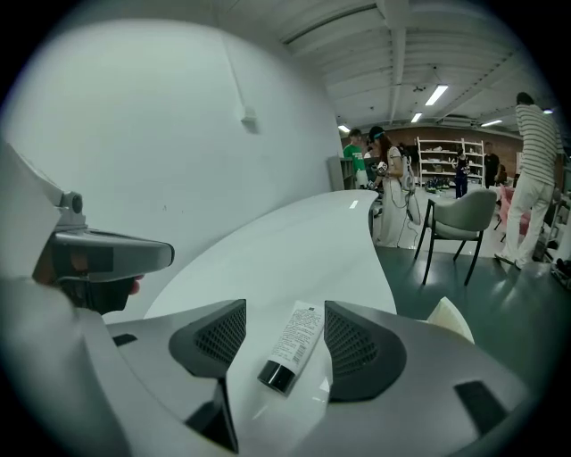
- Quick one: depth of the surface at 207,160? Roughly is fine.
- 19 inches
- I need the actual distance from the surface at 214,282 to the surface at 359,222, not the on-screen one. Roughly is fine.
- 18 inches
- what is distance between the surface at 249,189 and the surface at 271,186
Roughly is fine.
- 7 inches
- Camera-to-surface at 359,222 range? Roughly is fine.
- 16 inches
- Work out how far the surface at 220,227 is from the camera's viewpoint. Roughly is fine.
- 23 inches
